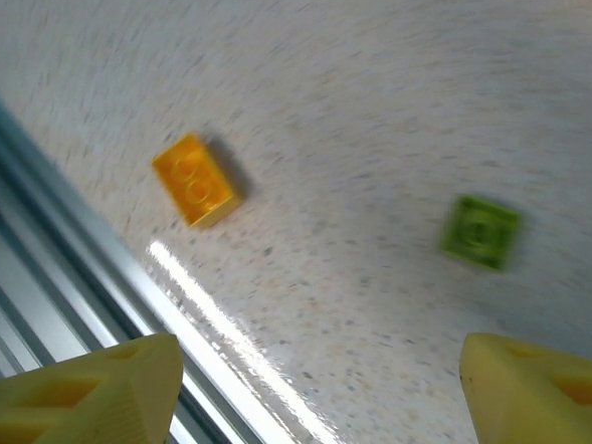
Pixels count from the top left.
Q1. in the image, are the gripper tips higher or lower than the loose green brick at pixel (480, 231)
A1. lower

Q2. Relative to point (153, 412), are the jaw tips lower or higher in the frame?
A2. higher

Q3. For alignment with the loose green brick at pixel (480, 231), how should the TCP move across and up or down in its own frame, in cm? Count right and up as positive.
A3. [8.2, -2.6]

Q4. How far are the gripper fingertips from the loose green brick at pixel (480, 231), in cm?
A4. 13.5

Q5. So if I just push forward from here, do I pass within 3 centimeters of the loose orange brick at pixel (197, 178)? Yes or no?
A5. no

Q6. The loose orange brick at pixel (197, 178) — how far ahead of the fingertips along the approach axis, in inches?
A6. 5.5

